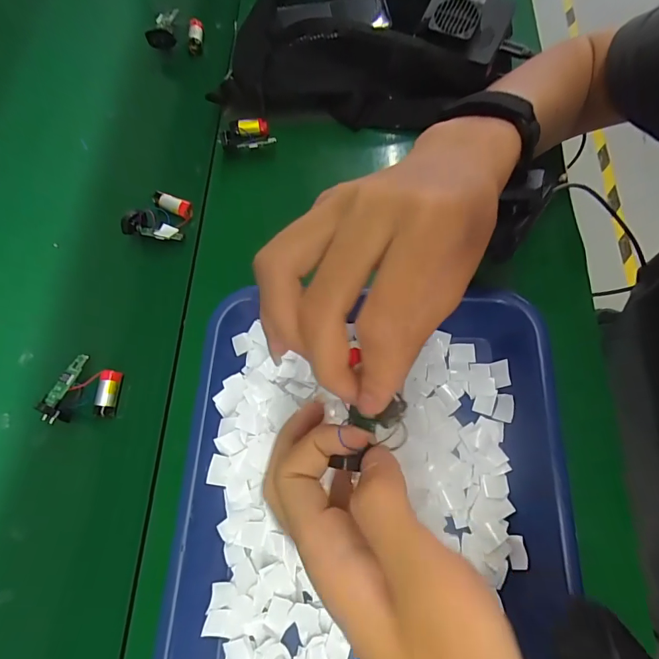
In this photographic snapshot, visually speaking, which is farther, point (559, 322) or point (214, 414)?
point (559, 322)

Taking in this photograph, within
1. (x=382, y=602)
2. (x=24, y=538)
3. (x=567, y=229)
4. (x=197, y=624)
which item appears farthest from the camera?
(x=567, y=229)

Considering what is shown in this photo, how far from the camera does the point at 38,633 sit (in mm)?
286

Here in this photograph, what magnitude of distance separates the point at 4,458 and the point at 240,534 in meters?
0.208

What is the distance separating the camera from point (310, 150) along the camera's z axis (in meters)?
0.423

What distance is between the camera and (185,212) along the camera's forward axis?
380 millimetres

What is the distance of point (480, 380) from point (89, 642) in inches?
13.78

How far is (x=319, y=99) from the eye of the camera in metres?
0.400

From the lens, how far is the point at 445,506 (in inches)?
10.87

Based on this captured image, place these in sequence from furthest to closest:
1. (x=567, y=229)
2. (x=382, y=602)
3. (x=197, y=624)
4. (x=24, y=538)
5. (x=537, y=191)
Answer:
(x=567, y=229) > (x=24, y=538) > (x=197, y=624) > (x=537, y=191) > (x=382, y=602)

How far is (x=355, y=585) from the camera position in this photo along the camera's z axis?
135 mm

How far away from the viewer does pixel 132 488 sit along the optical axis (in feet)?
1.132

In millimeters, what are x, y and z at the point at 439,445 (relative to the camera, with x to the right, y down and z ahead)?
(80, 85, 291)

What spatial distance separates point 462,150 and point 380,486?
0.154 metres

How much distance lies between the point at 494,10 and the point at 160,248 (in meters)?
0.385

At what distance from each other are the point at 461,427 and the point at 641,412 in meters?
0.143

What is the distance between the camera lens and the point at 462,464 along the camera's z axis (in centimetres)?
28.7

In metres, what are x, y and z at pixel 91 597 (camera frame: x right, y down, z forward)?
(-0.183, 0.205, 0.305)

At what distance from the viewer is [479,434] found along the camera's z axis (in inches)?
11.39

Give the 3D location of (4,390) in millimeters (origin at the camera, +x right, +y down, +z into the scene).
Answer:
(-275, 52, 337)

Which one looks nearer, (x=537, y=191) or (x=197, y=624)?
(x=537, y=191)

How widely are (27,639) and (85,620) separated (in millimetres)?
36

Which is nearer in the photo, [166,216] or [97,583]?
[97,583]
